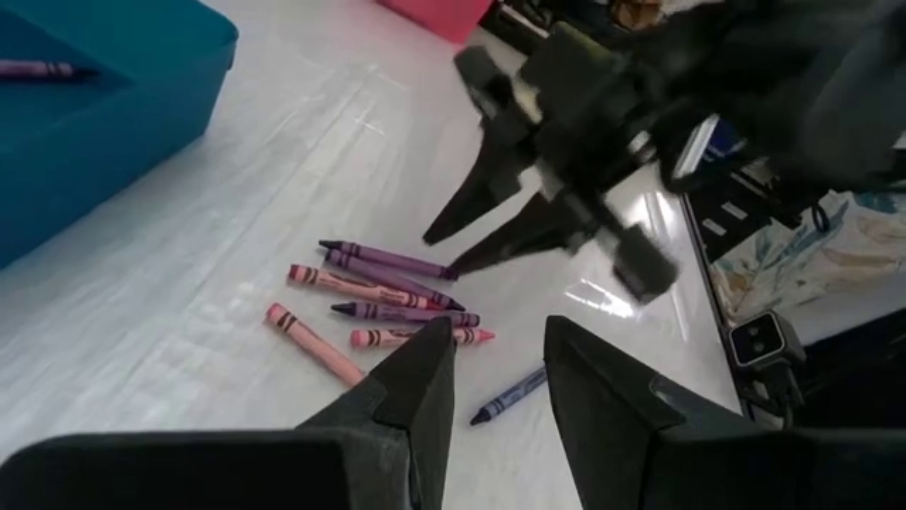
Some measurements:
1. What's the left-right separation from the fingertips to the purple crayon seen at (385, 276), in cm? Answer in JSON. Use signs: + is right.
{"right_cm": -5.3}
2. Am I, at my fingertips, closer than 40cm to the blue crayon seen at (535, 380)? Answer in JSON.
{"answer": true}
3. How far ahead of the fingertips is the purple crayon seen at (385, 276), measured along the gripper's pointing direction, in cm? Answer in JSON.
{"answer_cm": 15.9}
